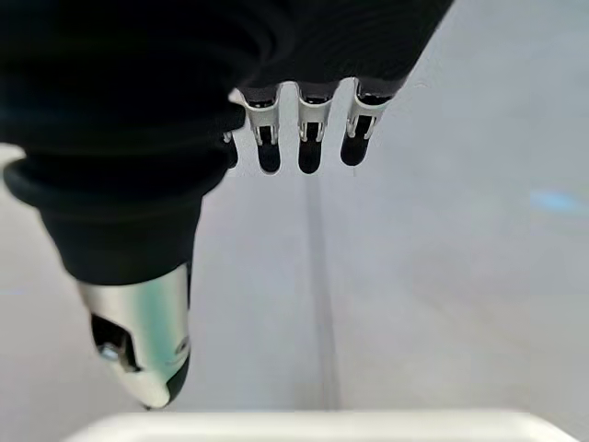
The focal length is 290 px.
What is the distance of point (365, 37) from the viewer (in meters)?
0.07

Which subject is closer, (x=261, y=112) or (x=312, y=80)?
(x=312, y=80)

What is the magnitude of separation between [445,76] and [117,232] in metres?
0.54

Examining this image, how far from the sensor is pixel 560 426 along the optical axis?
0.31 metres

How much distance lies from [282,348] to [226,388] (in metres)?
0.16

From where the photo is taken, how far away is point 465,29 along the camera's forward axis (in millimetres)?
444

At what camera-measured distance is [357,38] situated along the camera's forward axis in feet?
0.24

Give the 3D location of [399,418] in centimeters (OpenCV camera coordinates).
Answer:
(11.2, 17.3, 27.2)

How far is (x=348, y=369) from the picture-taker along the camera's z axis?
504mm

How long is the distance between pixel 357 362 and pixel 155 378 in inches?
17.94

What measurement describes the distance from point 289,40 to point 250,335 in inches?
22.84

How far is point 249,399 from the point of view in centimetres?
57.8

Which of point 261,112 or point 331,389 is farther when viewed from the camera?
point 331,389

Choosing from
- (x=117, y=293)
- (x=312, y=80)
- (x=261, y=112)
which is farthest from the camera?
(x=261, y=112)

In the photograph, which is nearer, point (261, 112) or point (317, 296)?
point (261, 112)

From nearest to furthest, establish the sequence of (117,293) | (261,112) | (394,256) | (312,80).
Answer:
1. (117,293)
2. (312,80)
3. (261,112)
4. (394,256)

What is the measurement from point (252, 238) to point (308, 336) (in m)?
0.22

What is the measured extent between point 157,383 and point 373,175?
1.527 feet

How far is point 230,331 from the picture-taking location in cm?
60.7

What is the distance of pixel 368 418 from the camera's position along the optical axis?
0.28m

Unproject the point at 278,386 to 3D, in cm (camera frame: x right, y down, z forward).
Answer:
(-0.4, 28.9, 55.0)

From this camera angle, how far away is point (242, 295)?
0.59 metres

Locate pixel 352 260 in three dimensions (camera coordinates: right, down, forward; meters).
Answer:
(0.128, 0.046, 0.510)
